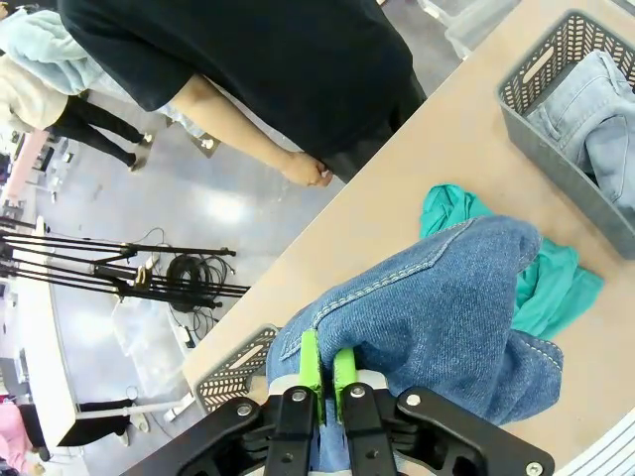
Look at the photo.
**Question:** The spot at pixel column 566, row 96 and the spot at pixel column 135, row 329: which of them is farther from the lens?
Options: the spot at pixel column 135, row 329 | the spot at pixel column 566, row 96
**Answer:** the spot at pixel column 135, row 329

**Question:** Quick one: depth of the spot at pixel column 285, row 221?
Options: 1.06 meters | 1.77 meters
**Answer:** 1.77 meters

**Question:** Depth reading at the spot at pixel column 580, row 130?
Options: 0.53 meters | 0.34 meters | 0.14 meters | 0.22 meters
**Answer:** 0.34 meters

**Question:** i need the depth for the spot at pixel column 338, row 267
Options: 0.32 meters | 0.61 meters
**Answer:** 0.61 meters

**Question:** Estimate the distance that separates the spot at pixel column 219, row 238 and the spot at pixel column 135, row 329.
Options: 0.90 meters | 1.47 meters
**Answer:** 0.90 meters

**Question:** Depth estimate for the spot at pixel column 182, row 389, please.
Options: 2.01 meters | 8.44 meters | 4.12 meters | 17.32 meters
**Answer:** 2.01 meters

